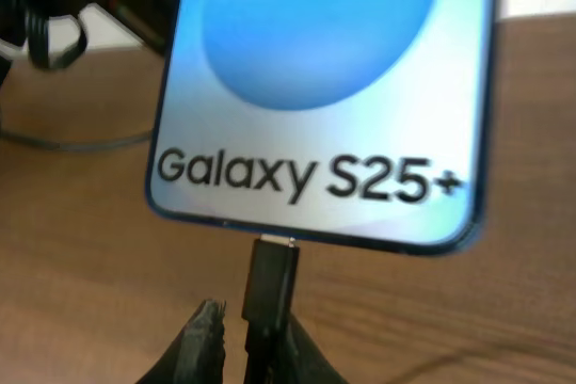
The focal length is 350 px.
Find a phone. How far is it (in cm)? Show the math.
Pixel: (321, 126)
Endpoints: (159, 108), (487, 129)
Size in pixels = √((487 - 159)² + (129 - 108)²) = 329 px
Physical size ≈ 7.2 cm
Depth = focal length × physical size / size in pixels = 350 × 7.2 / 329 = 7.7 cm
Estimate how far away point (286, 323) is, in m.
0.08
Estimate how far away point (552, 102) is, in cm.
34.4
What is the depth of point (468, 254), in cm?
28.3
